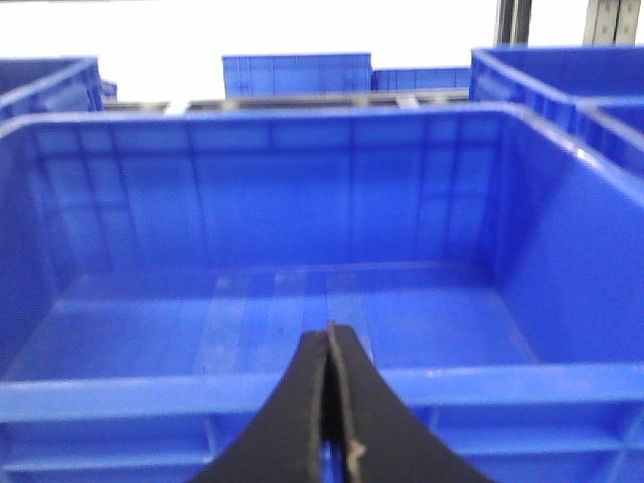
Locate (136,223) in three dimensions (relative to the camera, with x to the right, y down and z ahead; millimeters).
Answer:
(-170, -6, 462)

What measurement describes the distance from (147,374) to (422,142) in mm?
295

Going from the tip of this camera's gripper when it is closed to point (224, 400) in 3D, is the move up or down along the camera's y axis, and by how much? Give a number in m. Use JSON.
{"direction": "down", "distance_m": 0.020}

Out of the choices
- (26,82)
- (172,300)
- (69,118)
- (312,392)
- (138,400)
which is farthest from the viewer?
(26,82)

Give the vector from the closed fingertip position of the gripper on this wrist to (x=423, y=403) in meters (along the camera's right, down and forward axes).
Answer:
(0.028, 0.020, 0.032)

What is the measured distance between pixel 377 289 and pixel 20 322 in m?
0.300

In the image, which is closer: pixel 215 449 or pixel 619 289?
pixel 215 449

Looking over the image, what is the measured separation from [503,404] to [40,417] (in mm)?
136

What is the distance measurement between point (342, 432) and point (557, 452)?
119mm

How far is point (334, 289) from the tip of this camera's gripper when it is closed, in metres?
0.349

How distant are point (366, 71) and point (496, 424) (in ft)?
4.767

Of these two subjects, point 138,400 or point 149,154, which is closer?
point 138,400

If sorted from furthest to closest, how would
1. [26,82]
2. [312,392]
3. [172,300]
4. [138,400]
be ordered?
[26,82] > [172,300] > [138,400] > [312,392]

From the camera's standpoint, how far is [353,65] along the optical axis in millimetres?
1496

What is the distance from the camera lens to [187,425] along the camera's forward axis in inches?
6.30

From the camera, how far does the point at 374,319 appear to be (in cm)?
42.9

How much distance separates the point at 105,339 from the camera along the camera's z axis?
413 millimetres

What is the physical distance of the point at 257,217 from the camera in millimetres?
463

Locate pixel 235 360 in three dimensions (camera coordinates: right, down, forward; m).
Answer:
(-0.066, 0.104, 0.393)

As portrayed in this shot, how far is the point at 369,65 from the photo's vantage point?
1.499 m

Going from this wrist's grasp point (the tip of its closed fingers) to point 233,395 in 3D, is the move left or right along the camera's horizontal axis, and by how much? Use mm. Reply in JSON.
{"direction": "left", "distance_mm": 29}

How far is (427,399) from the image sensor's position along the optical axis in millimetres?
149

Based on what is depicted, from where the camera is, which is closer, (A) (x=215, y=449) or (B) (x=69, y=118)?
(A) (x=215, y=449)

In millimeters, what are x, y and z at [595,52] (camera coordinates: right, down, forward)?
(417, -267, 754)

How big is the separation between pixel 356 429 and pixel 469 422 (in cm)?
10.0

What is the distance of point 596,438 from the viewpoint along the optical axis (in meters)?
0.163

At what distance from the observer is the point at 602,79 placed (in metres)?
0.770
